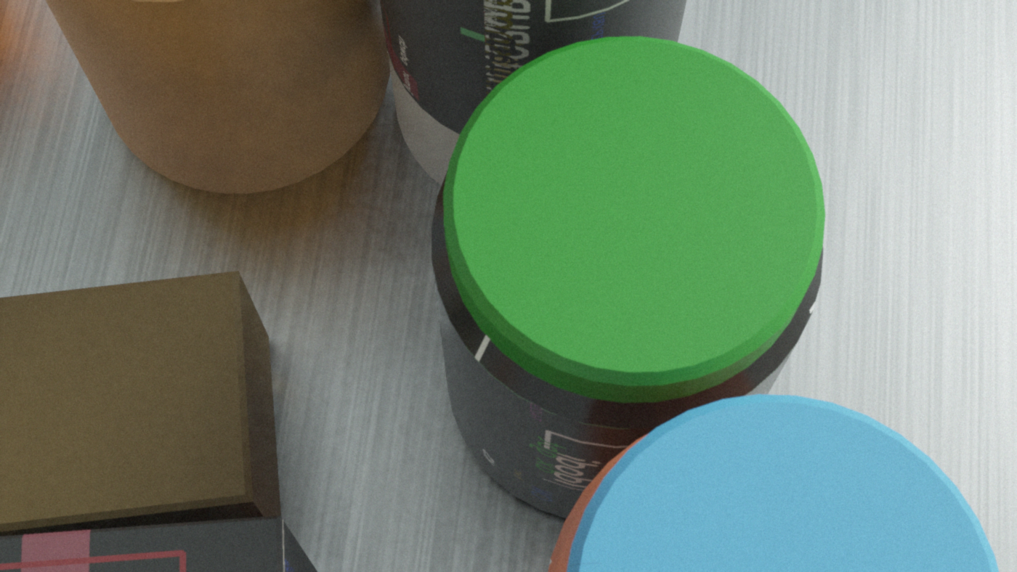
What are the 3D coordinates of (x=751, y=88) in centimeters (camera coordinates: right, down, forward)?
(4.8, -3.9, 29.3)

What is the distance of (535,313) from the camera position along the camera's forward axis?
0.906 ft

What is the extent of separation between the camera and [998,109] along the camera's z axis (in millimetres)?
419

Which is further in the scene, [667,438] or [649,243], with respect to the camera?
[649,243]

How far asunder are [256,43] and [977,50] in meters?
0.21

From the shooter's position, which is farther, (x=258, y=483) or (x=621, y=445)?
(x=258, y=483)

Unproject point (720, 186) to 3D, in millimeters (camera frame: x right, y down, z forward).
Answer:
(41, -19, 285)

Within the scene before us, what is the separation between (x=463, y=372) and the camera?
1.040ft

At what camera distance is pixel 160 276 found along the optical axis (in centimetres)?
40.1

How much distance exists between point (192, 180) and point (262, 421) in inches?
3.15

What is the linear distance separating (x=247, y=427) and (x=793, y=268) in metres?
0.13

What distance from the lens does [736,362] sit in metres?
0.28

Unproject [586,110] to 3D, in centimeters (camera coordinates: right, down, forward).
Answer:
(1.5, -3.4, 29.1)

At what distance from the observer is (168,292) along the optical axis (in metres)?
0.34

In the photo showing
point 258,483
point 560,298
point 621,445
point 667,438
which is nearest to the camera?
point 667,438

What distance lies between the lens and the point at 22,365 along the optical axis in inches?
13.34

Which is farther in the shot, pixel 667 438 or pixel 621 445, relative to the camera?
pixel 621 445

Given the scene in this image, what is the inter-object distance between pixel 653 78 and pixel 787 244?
4.3cm

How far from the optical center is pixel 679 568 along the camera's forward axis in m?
0.25

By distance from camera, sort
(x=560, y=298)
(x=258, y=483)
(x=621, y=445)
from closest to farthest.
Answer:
(x=560, y=298) < (x=621, y=445) < (x=258, y=483)

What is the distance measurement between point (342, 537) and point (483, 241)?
125 millimetres

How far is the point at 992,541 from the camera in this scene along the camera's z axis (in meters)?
0.38

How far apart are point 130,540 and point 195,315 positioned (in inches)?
2.36
